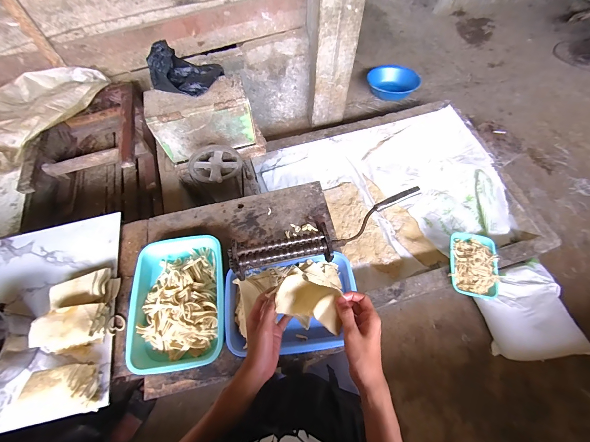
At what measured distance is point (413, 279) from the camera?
1.32 metres

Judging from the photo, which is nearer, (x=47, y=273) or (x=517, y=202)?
(x=47, y=273)

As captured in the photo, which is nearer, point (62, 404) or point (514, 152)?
point (62, 404)

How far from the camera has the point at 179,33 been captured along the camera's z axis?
1371mm

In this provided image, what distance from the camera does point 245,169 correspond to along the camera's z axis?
115.6cm

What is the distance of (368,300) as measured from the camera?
43.9 centimetres

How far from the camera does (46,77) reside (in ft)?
4.25

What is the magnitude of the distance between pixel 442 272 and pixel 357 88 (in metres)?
1.66

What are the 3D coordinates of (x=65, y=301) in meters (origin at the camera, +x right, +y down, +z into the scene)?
(-0.546, 0.191, 0.629)

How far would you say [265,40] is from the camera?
153.9 cm

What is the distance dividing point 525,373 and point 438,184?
1121 millimetres

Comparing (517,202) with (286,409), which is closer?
(286,409)

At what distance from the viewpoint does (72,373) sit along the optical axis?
545 millimetres

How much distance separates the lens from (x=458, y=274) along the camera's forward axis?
4.253 feet

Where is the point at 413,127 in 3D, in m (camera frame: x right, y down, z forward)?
(0.803, -0.635, 1.779)

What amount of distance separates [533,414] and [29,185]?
8.047ft

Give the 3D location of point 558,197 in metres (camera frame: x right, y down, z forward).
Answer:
(1.730, -0.154, 1.726)

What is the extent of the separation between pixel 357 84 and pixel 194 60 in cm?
134.7

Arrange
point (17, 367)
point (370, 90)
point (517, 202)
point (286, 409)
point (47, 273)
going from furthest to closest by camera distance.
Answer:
point (370, 90)
point (517, 202)
point (47, 273)
point (17, 367)
point (286, 409)

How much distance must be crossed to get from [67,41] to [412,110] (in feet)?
6.43

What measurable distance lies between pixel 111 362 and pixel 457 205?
1.82m

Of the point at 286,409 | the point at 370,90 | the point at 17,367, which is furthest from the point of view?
the point at 370,90

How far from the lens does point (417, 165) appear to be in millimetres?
1797
